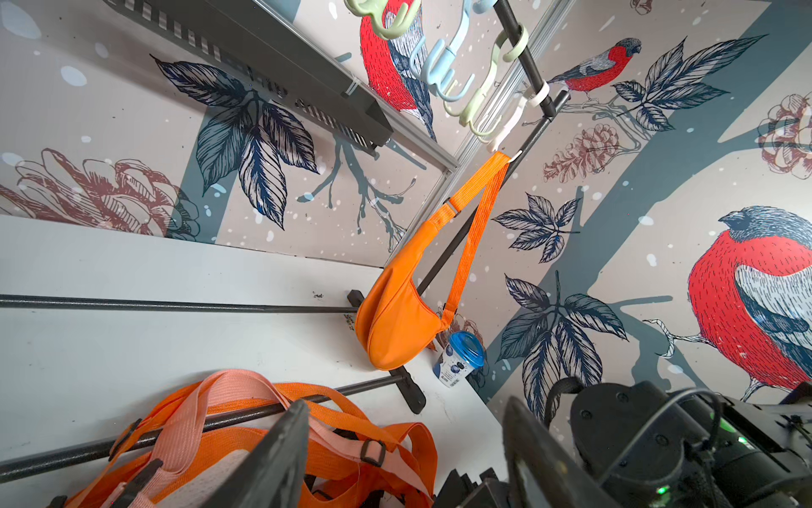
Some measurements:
What's the end-to-end length of the blue-lidded cup?
Around 13.2 cm
What is the depth value of the strap near column 495, row 168?
Around 46.7 cm
Can you see whether the hook near column 393, row 32 or the orange crescent bag near column 399, row 325 is farther from the camera?
The orange crescent bag
